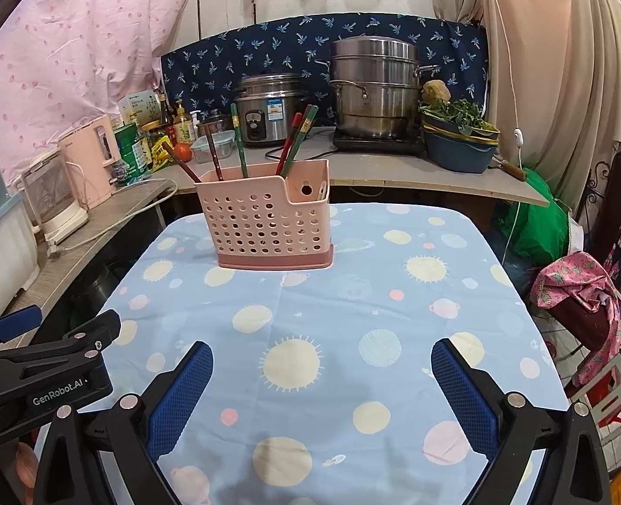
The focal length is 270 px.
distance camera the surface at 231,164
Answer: 0.763 metres, roughly.
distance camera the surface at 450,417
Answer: 0.196 metres, roughly.
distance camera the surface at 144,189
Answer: 0.617 metres, roughly.
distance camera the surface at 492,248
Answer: 0.802 metres, roughly.
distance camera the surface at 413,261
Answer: 0.389 metres, roughly.
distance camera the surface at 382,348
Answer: 0.273 metres, roughly.
